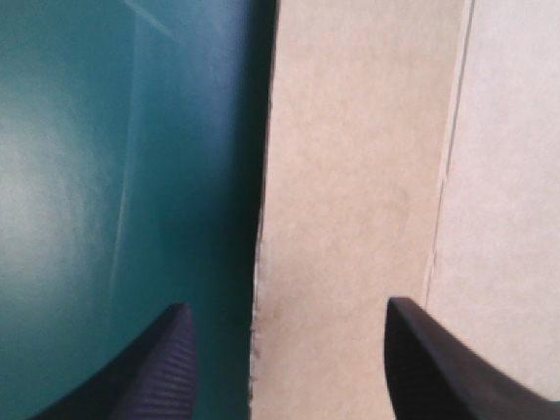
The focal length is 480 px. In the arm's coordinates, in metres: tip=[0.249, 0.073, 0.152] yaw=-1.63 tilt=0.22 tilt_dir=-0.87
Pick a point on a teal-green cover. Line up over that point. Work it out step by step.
Teal-green cover: at (65, 175)
Where the gripper would land: (258, 246)
Gap right in the picture ~ -0.070 m
Gap up in the picture ~ 0.034 m
Picture right, in the arm's axes = (cos(yaw), sin(yaw)) = (cos(-1.63), sin(-1.63)) = (-0.059, -0.998)
Picture up, in the arm's axes = (-sin(yaw), cos(yaw)) = (0.998, -0.059)
Move = gap right * picture right + gap up * picture up = -0.070 * (-0.059, -0.998) + 0.034 * (0.998, -0.059) = (0.038, 0.068) m
Target = tip + move = (0.249, 0.073) + (0.038, 0.068) = (0.287, 0.141) m
Length of the move = sqrt(0.038**2 + 0.068**2) = 0.078 m
Lined up to begin with (within 0.02 m)? 0.078 >= 0.02, so no
